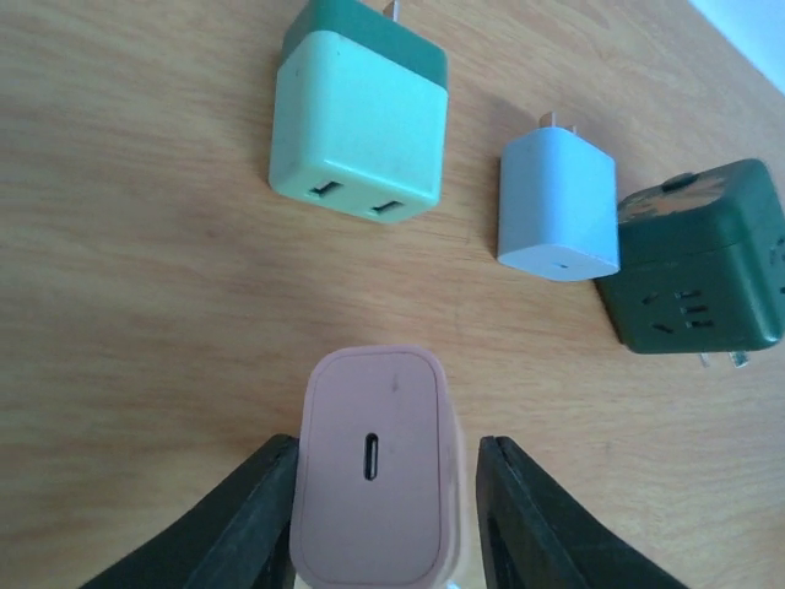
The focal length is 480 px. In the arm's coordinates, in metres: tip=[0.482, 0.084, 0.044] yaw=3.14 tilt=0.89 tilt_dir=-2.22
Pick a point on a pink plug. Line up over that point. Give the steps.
Pink plug: pixel (374, 480)
Where the gripper would land: (391, 461)
Offset right in the picture ≈ -0.010 m
Offset up in the picture ≈ -0.001 m
Picture right, in the arm's axes = (cos(yaw), sin(yaw)) = (cos(3.14), sin(3.14)) = (-1.000, 0.002)
Picture up, in the arm's axes = (-sin(yaw), cos(yaw)) = (-0.002, -1.000)
Move = offset right × picture right + offset up × picture up = -0.010 × (-1.000, 0.002) + (-0.001) × (-0.002, -1.000) = (0.010, 0.001) m
Goal = tip + move = (0.482, 0.084) + (0.010, 0.001) = (0.492, 0.085) m
Length of the move = √(0.010² + 0.001²) = 0.010 m
Lined up already (within 0.02 m)? 0.010 < 0.02, so yes
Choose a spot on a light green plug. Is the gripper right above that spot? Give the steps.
Light green plug: pixel (362, 123)
Where the gripper would land: (391, 461)
Offset right in the picture ≈ -0.006 m
Offset up in the picture ≈ 0.075 m
Picture right, in the arm's axes = (cos(yaw), sin(yaw)) = (cos(3.14), sin(3.14)) = (-1.000, 0.002)
Picture up, in the arm's axes = (-sin(yaw), cos(yaw)) = (-0.002, -1.000)
Move = offset right × picture right + offset up × picture up = -0.006 × (-1.000, 0.002) + 0.075 × (-0.002, -1.000) = (0.006, -0.075) m
Goal = tip + move = (0.482, 0.084) + (0.006, -0.075) = (0.488, 0.009) m
Length of the move = √(0.006² + (-0.075)²) = 0.075 m
Lined up (within 0.02 m)? 0.075 ≥ 0.02, so no
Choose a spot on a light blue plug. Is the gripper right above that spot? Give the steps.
Light blue plug: pixel (558, 209)
Where the gripper would land: (391, 461)
Offset right in the picture ≈ 0.067 m
Offset up in the picture ≈ 0.071 m
Picture right, in the arm's axes = (cos(yaw), sin(yaw)) = (cos(3.14), sin(3.14)) = (-1.000, 0.002)
Picture up, in the arm's axes = (-sin(yaw), cos(yaw)) = (-0.002, -1.000)
Move = offset right × picture right + offset up × picture up = 0.067 × (-1.000, 0.002) + 0.071 × (-0.002, -1.000) = (-0.067, -0.071) m
Goal = tip + move = (0.482, 0.084) + (-0.067, -0.071) = (0.415, 0.013) m
Length of the move = √((-0.067)² + (-0.071)²) = 0.098 m
Lined up (within 0.02 m)? 0.098 ≥ 0.02, so no
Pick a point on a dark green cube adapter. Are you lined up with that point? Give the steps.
Dark green cube adapter: pixel (699, 263)
Where the gripper would land: (391, 461)
Offset right in the picture ≈ 0.123 m
Offset up in the picture ≈ 0.059 m
Picture right, in the arm's axes = (cos(yaw), sin(yaw)) = (cos(3.14), sin(3.14)) = (-1.000, 0.002)
Picture up, in the arm's axes = (-sin(yaw), cos(yaw)) = (-0.002, -1.000)
Move = offset right × picture right + offset up × picture up = 0.123 × (-1.000, 0.002) + 0.059 × (-0.002, -1.000) = (-0.123, -0.059) m
Goal = tip + move = (0.482, 0.084) + (-0.123, -0.059) = (0.359, 0.025) m
Length of the move = √((-0.123)² + (-0.059)²) = 0.136 m
Lined up (within 0.02 m)? 0.136 ≥ 0.02, so no
